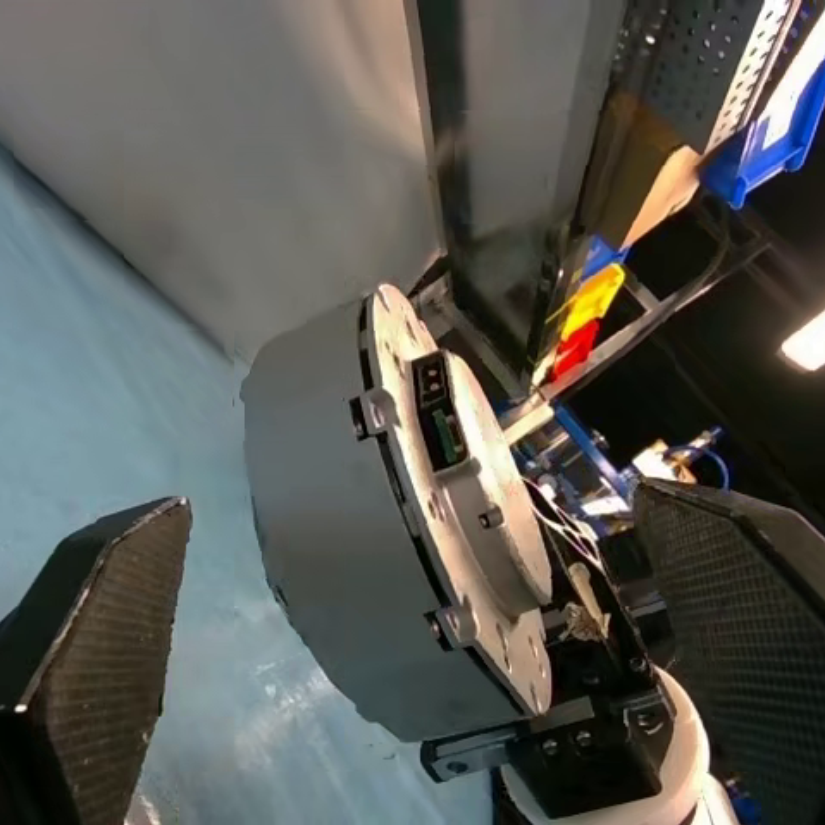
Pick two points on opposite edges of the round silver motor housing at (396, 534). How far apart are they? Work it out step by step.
Physical span ≈ 7.5 cm
Endpoints: (308, 325), (478, 728)
Apparent span = √((478 - 308)² + (728 - 325)²) = 437 px
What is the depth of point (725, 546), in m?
0.081
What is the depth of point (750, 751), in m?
0.077
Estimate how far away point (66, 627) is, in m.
0.067
